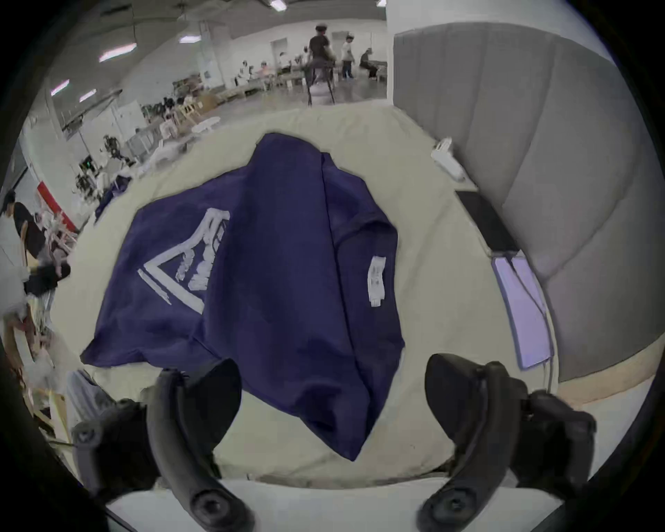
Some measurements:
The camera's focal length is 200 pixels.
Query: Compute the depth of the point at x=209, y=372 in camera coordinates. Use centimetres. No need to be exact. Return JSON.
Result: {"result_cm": 6}
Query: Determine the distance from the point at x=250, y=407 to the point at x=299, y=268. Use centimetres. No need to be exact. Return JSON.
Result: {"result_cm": 16}
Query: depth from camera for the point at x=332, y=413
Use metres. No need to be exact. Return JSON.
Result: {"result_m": 0.15}
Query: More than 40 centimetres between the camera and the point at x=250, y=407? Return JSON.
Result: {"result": false}
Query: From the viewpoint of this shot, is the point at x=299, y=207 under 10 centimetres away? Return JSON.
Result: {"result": false}
